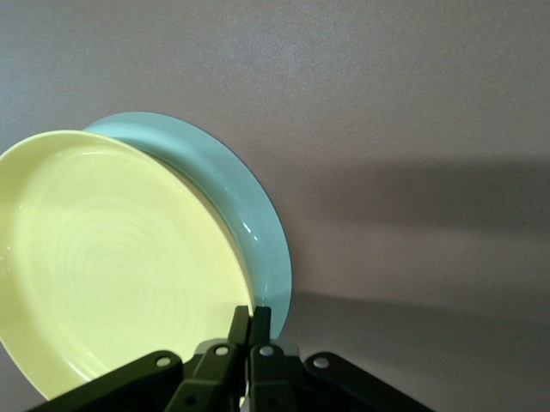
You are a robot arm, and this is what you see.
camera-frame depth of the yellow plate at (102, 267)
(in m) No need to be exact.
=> 0.20 meters.
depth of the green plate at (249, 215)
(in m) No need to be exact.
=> 0.17 meters.
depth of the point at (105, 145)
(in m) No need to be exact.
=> 0.17 meters.
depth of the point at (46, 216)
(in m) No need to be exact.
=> 0.20 meters.
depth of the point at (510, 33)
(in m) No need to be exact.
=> 0.12 meters.
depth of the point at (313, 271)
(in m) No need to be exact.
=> 0.17 meters.
